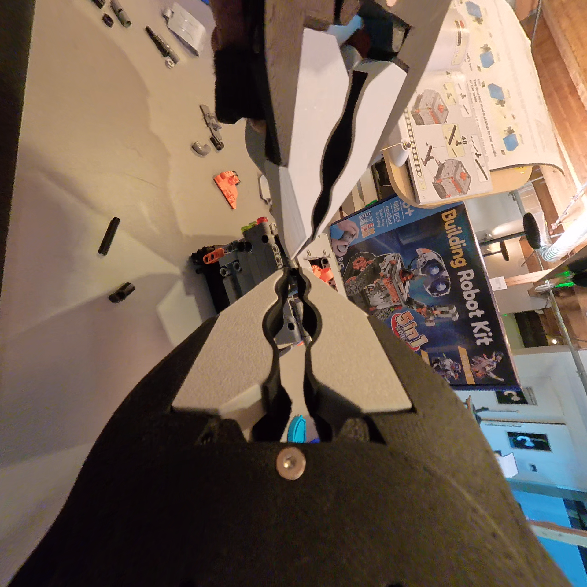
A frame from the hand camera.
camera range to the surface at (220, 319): 0.093 m
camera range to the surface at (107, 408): 0.157 m
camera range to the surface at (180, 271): 0.219 m
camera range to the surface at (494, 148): 0.361 m
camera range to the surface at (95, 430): 0.150 m
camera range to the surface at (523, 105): 0.382 m
